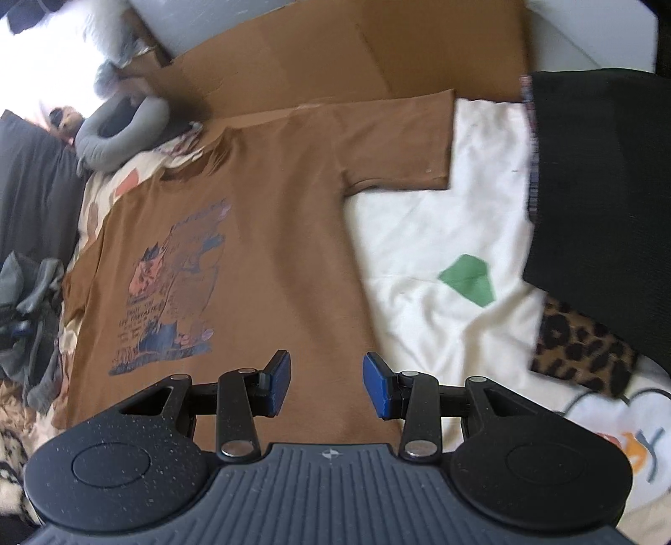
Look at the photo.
Operator: Depth of the cream printed bedsheet seen at [440, 235] from the viewer? Report lengths in centimetres.
Robot: I'd say 28.9 cm.
Operator: What's the distance to the point at [479, 56] from the camera position? Report lengths in centimetres.
Robot: About 30.6 cm from the camera.
Operator: Is the camera more than 30 cm away from the point at [152, 51]? Yes or no?
Robot: yes
Operator: Does the point at [527, 276] lie beyond 14 cm of the camera? Yes or no?
Robot: yes
